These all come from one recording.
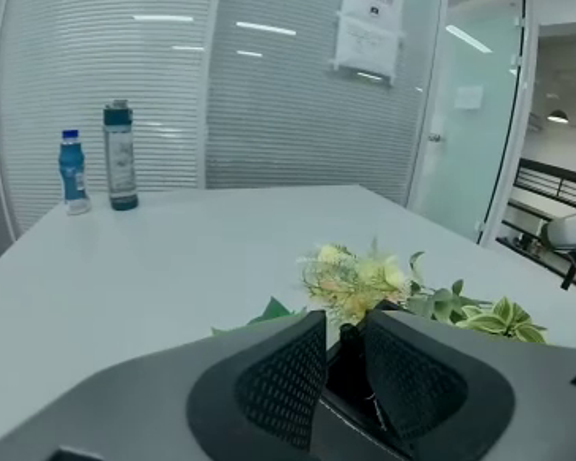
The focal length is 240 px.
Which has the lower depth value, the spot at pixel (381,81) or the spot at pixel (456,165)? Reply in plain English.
The spot at pixel (381,81) sits closer.
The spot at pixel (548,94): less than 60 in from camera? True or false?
False.
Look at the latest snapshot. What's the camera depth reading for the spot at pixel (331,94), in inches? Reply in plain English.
Around 37.9 in.
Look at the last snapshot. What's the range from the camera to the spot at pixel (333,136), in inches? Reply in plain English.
About 41.6 in from the camera.
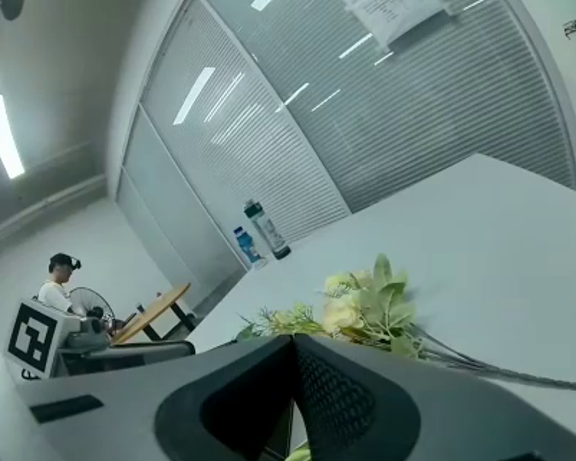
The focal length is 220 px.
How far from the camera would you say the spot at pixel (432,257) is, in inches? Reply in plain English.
Its depth is about 12.6 in.
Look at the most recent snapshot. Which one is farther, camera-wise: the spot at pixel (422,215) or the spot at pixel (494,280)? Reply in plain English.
the spot at pixel (422,215)
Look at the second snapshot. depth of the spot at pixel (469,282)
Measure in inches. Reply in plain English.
It's about 9.0 in away.
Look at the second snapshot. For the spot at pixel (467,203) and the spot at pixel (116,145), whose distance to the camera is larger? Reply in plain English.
The spot at pixel (116,145) is more distant.
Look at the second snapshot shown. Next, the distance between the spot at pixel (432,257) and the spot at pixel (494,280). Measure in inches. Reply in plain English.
They're about 4.7 in apart.
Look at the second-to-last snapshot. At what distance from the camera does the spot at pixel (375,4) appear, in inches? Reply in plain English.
I'd estimate 30.2 in.
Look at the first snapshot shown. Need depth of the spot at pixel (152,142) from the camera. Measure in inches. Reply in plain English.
Close to 36.8 in.
